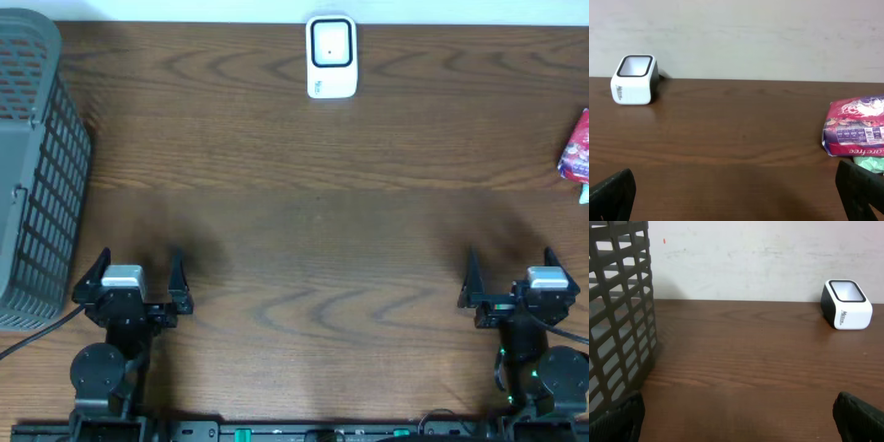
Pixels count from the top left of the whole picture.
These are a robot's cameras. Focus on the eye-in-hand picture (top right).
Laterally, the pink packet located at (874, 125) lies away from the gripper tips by 20.9 cm to the right.
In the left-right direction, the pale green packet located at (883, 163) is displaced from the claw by 22.9 cm to the right.
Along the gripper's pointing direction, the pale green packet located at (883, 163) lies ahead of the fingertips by 16.6 cm.
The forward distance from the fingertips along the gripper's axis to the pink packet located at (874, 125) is 18.5 cm.
